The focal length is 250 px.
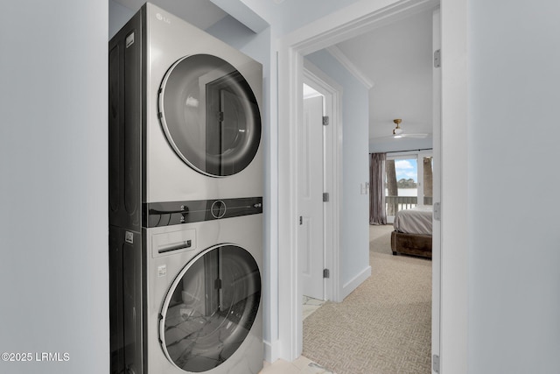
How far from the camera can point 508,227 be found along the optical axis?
101 cm

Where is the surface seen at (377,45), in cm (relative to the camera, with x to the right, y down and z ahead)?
(97, -140, 247)

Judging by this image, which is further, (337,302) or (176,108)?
(337,302)

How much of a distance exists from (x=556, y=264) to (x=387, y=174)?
7912 mm

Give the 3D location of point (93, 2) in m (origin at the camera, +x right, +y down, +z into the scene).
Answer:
(-0.64, -0.63, 0.85)

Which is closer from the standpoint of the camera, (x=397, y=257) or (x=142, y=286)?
(x=142, y=286)

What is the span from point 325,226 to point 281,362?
1292 mm

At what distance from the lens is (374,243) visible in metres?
5.22

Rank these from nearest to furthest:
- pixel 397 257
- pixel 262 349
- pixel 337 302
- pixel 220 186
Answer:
1. pixel 220 186
2. pixel 262 349
3. pixel 337 302
4. pixel 397 257

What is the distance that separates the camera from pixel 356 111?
3064 millimetres

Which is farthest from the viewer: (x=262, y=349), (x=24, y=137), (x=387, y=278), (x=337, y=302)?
(x=387, y=278)

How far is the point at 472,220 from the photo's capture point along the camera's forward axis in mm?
1081

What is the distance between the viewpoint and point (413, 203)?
26.2 feet

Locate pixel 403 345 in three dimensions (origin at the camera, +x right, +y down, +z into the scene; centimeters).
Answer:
(91, 117, 183)

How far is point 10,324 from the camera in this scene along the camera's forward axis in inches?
27.2

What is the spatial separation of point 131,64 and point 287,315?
1.67 m

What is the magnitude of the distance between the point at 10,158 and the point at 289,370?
1.72 m

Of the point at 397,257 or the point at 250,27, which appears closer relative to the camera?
the point at 250,27

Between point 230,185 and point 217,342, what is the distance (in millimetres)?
817

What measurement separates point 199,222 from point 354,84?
267cm

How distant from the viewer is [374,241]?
5.46 metres

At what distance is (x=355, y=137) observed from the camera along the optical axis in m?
3.03

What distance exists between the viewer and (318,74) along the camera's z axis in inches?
89.3
